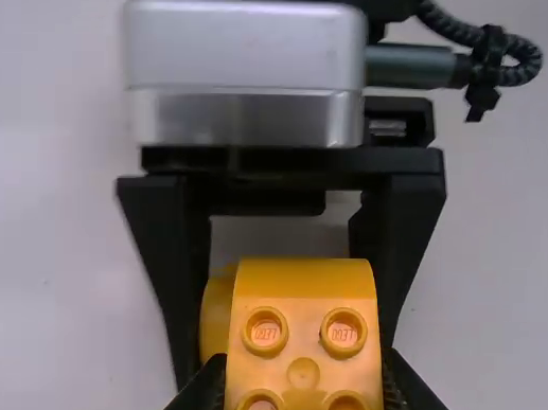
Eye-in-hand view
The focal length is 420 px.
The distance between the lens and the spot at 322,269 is four inches.
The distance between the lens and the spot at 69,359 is seven inches.
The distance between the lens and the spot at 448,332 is seven inches.
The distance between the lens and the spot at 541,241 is eight inches.
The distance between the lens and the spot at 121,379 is six inches.
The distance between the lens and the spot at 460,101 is ten inches.
